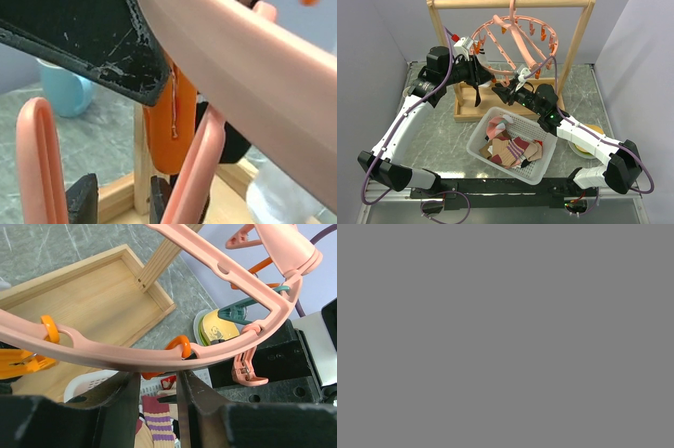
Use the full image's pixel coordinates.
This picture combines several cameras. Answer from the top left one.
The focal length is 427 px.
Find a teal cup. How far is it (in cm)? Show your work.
Location: (66, 88)
Endpoints: (40, 82), (89, 103)
Span in the image = √((89 - 40)² + (103 - 82)²) = 53 px
Real span ≈ 8.1 cm
Depth = focal length × real span / span in the image = 427 × 8.1 / 53 = 65.3 cm
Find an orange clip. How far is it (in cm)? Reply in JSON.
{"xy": [170, 131], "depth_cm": 14.0}
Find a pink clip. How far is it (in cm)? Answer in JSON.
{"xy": [42, 202], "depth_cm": 7.1}
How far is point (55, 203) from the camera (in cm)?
7.6
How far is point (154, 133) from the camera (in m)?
0.141
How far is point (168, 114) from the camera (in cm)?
13.8
